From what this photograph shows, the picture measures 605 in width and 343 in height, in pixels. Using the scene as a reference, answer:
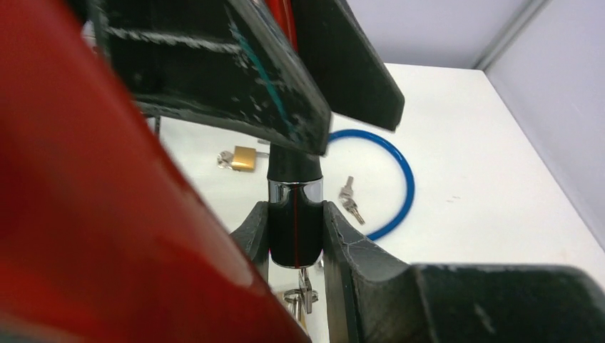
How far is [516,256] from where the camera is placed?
0.47 m

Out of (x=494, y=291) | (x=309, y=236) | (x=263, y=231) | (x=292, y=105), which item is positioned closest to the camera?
(x=494, y=291)

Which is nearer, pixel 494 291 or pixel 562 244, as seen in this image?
pixel 494 291

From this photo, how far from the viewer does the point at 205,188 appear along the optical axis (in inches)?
16.59

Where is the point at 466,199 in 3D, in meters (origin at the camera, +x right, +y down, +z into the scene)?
(0.275, 0.045, 0.508)

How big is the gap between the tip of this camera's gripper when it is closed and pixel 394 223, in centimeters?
33.3

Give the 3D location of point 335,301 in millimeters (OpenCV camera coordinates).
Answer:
(11, 41, 99)

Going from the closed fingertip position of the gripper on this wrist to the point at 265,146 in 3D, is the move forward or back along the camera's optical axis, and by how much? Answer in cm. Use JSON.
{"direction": "forward", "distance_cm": 32.9}

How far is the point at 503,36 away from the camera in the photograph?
0.68 m

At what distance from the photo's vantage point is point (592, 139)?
0.55 meters

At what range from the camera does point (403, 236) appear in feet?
1.46

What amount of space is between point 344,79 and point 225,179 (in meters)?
0.34

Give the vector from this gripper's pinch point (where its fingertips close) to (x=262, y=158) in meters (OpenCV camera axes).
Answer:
(-0.057, -0.037, 0.317)

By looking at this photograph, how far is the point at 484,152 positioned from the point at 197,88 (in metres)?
0.61

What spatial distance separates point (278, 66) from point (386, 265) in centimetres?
5.8

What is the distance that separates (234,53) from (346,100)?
2.19 inches

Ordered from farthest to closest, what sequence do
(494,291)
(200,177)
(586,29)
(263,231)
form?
(586,29), (200,177), (263,231), (494,291)

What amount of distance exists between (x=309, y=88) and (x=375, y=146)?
463mm

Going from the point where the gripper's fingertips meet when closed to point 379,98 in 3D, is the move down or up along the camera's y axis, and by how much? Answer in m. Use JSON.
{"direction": "up", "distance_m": 0.046}

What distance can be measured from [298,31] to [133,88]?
0.228 feet

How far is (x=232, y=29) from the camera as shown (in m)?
0.09

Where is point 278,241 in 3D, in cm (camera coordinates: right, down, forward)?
(-0.9, 2.9, 13.0)

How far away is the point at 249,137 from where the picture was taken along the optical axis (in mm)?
483

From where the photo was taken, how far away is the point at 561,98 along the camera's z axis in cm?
59.3

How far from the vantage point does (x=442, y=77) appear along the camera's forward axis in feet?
2.23

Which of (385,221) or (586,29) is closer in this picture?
(385,221)

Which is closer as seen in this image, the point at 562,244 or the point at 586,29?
the point at 562,244
